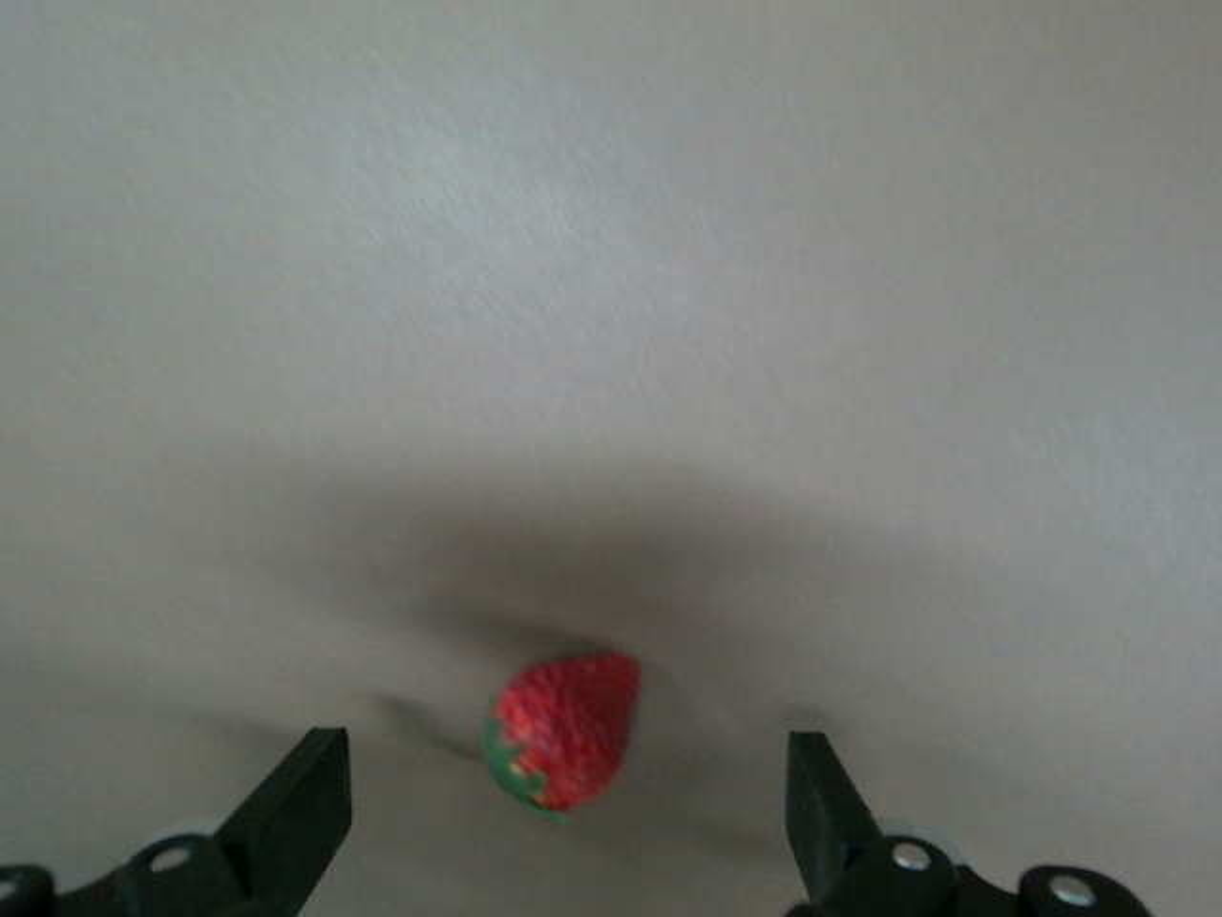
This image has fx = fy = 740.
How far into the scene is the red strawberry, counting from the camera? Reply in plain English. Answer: The camera is separated from the red strawberry by 15.5 centimetres.
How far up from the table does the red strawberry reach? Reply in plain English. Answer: The red strawberry stands 2.3 centimetres high.
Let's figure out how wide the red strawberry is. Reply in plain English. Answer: Measured across, the red strawberry comes to 3.2 centimetres.
